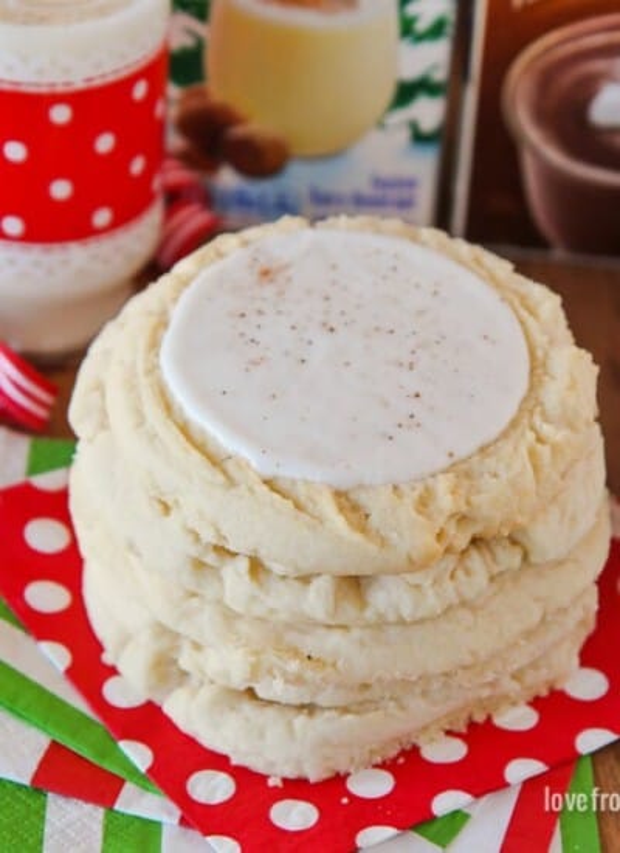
| the top cookie maximum length (mm) | 89 |
